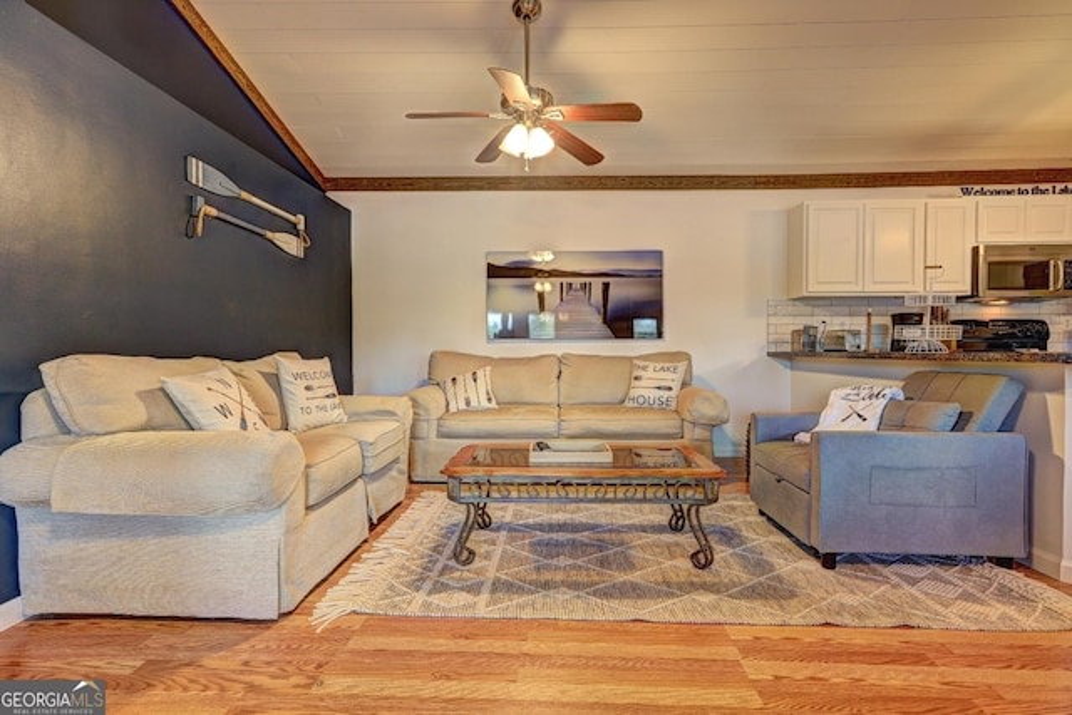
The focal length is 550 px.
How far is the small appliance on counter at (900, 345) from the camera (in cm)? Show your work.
Edge pixels: (902, 312), (902, 351)
Physical span ~ 32.6 cm
Apparent span = 351 - 312 = 39 px
Depth = focal length * physical span / apparent span = 550 * 32.6 / 39 = 459.7 cm
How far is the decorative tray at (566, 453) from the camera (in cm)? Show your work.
Edge pixels: (529, 452), (612, 452)
Physical span ~ 35.9 cm
Apparent span = 612 - 529 = 83 px
Depth = focal length * physical span / apparent span = 550 * 35.9 / 83 = 237.9 cm
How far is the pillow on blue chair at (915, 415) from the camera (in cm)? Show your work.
Edge pixels: (882, 414), (959, 417)
Physical span ~ 35.1 cm
Apparent span = sqrt((959 - 882)**2 + (417 - 414)**2) = 77 px
Depth = focal length * physical span / apparent span = 550 * 35.1 / 77 = 250.7 cm
